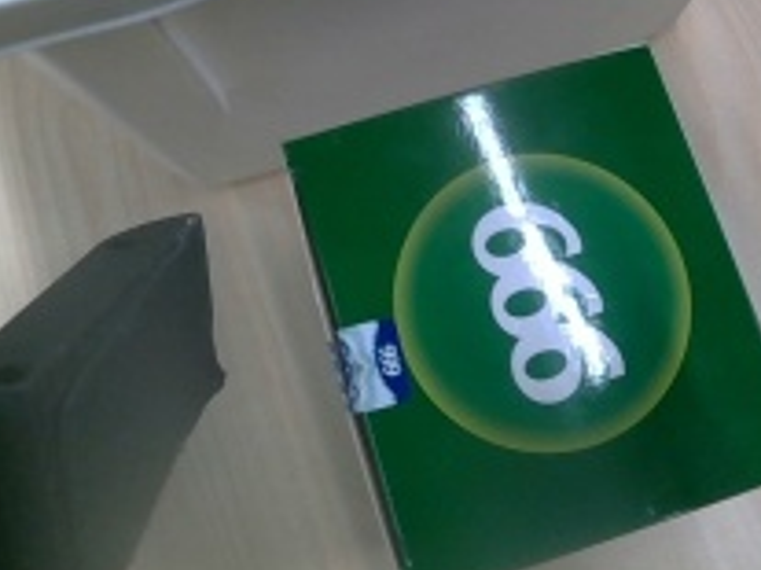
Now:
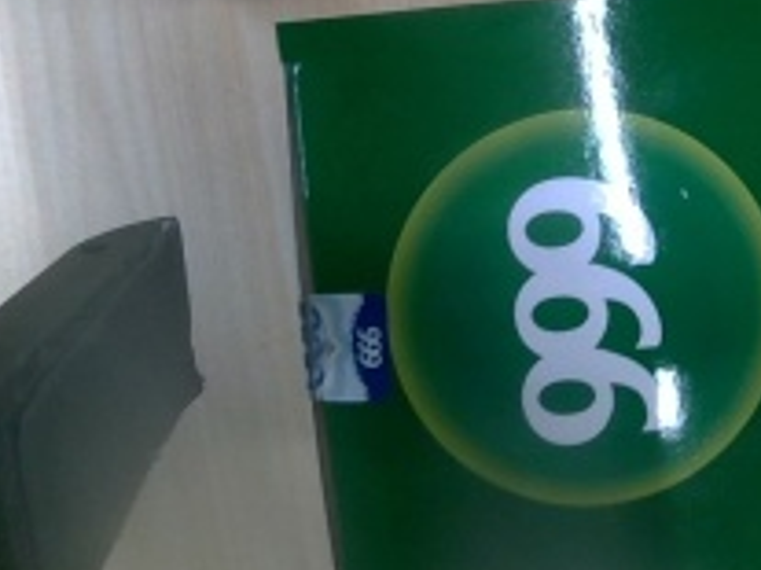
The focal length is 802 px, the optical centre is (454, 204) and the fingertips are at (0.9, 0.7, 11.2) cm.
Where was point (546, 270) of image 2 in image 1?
[507, 273]
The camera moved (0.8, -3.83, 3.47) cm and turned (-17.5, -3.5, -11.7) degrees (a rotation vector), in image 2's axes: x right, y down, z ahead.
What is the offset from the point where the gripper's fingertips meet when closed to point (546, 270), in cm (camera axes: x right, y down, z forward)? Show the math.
Same point in image 1: (507, 273)
Lens distortion: small
Without the rotation = (507, 273) rotated by (17.5, 3.5, 11.7) degrees = (568, 41)
Parallax in y = 41 - 270 = -229 px
Pixels from centre = 41 - 204 = -163 px
Depth = (focal length * move down - pixels from centre * move ahead) / parallax = (802 * (-3.83) - (-163) * 3.47) / (-229) = (-3071.66 - (-565.61)) / (-229) = -2506.05 / (-229) = 10.9 cm
Right of the camera = (x - centre x) * depth / focal length = (546 - 454) * 10.9 / 802 = 1.3 cm
Down from the camera = (y - centre y) * depth / focal length = (270 - 204) * 10.9 / 802 = 0.9 cm
Offset = (right, down, depth) - fingertips = (1.3, 0.9, 10.9) - (0.9, 0.7, 11.2) = (0.4, 0.2, -0.3) cm
Is that point where the fingertips would close? yes
